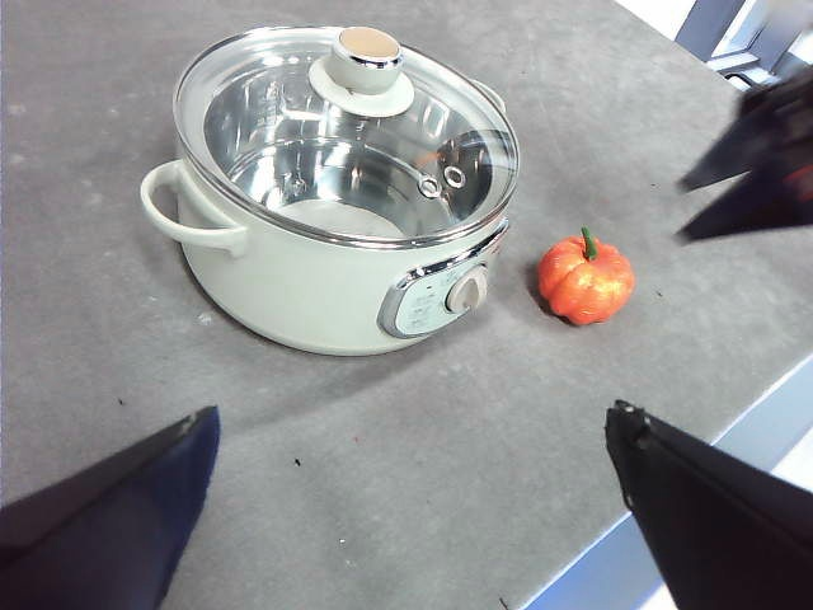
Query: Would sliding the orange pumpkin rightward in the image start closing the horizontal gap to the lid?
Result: no
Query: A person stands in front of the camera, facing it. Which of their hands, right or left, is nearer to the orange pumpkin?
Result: left
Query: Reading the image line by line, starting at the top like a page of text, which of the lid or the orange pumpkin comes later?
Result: the orange pumpkin
